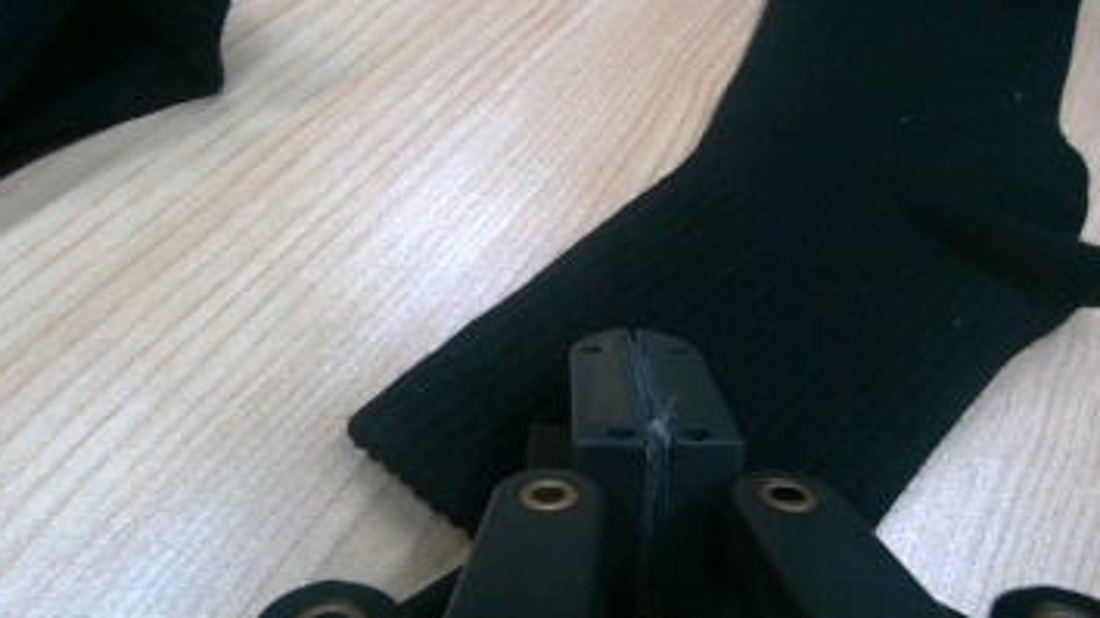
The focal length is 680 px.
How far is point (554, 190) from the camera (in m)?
0.144
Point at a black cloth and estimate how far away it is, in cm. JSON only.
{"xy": [852, 249], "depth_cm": 14.2}
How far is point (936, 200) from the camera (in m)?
0.149
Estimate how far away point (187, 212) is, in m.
0.132
